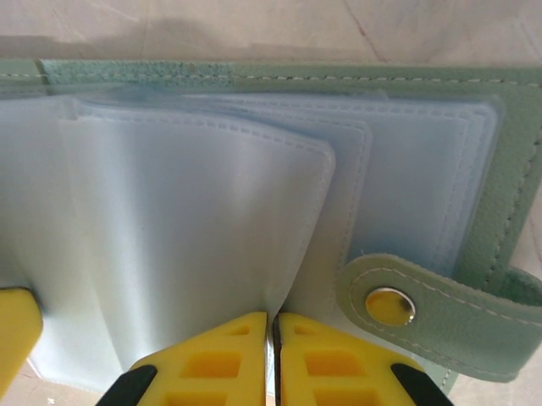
How far does the frosted sleeve seen at (195, 220) lie from the point of view of this shot?
A. 0.039 metres B. 0.078 metres C. 0.312 metres D. 0.156 metres
Answer: B
How much is the distance from the frosted sleeve seen at (195, 220) to the spot at pixel (444, 377)?
A. 0.137 metres B. 0.083 metres
Answer: B
Tell me how far into the scene the spot at pixel (469, 291) sits, measured from the camera.
A. 0.064 metres B. 0.093 metres
Answer: A
Measure the spot at pixel (305, 56) to the spot at pixel (255, 291), straight line.
A. 0.055 metres B. 0.114 metres
Answer: A
Compute the depth of the spot at pixel (305, 56) in camera coordinates.
A. 0.063 metres B. 0.017 metres C. 0.032 metres D. 0.009 metres
Answer: A
the depth at the spot at pixel (58, 235)?
A. 0.034 metres B. 0.056 metres C. 0.092 metres D. 0.150 metres
Answer: C
What's the depth of the spot at pixel (255, 291) in this frame?
A. 0.084 metres B. 0.042 metres
Answer: A
How long would a straight line from the spot at pixel (469, 291) to the spot at pixel (299, 331) be?
A. 0.054 metres B. 0.037 metres C. 0.078 metres D. 0.025 metres
Answer: B
